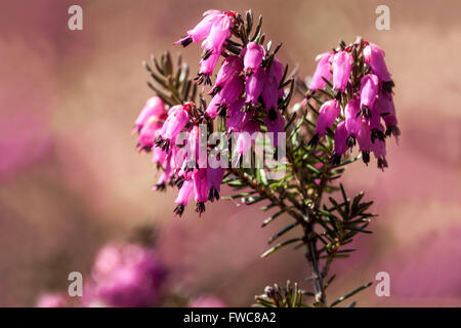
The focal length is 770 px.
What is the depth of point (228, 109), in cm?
11.5
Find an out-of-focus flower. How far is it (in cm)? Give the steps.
Pixel: (126, 277)
Opposite edges: (93, 280), (165, 273)
Apparent span = √((165 - 93)² + (280 - 273)²) = 72 px
Actual span ≈ 1.8 cm
Depth = focal length × actual span / apparent span = 770 × 1.8 / 72 = 19.2 cm
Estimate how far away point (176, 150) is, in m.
0.118
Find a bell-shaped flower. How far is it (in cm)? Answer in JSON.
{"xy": [200, 189], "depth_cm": 11.8}
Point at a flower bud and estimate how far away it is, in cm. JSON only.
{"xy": [341, 70], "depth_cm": 11.5}
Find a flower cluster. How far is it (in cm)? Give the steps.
Pixel: (225, 107)
Opposite edges: (174, 211), (256, 39)
Apparent span = √((256 - 174)² + (211 - 39)²) = 191 px
Actual span ≈ 2.9 cm
Depth = focal length × actual span / apparent span = 770 × 2.9 / 191 = 11.7 cm
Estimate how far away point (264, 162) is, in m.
0.134
